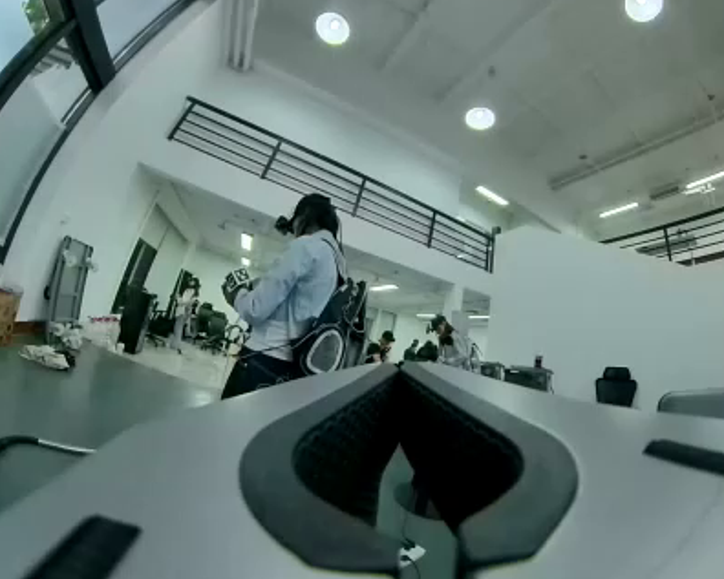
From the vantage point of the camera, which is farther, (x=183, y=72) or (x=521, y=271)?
(x=521, y=271)

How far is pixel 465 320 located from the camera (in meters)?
4.119

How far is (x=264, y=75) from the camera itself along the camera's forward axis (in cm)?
366.3

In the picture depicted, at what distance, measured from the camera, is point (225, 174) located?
11.106 ft

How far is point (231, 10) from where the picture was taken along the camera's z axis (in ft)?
8.094

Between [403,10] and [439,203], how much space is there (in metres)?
3.421

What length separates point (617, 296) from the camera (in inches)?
113.49

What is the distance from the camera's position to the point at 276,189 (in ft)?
11.966

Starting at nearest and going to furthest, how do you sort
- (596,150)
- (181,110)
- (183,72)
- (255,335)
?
(255,335), (183,72), (181,110), (596,150)

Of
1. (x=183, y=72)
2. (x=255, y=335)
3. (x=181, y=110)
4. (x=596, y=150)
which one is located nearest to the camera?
(x=255, y=335)

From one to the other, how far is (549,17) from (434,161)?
3257 millimetres

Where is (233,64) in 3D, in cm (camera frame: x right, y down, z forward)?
(-223.5, -350.1, 340.0)

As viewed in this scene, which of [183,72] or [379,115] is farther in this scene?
[379,115]

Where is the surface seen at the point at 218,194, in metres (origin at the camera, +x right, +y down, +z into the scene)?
(-1.943, -1.191, 3.375)

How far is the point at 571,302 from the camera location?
338.7cm

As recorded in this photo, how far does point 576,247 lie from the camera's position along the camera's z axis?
3462mm

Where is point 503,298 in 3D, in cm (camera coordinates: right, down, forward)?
(235.9, 22.2, 433.3)

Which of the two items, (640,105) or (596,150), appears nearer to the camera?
(640,105)

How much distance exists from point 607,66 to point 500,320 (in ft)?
15.576

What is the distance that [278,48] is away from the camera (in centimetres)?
347.9

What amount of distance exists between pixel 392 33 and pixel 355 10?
726 millimetres

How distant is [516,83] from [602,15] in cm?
185.1

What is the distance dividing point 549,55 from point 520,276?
12.440 ft
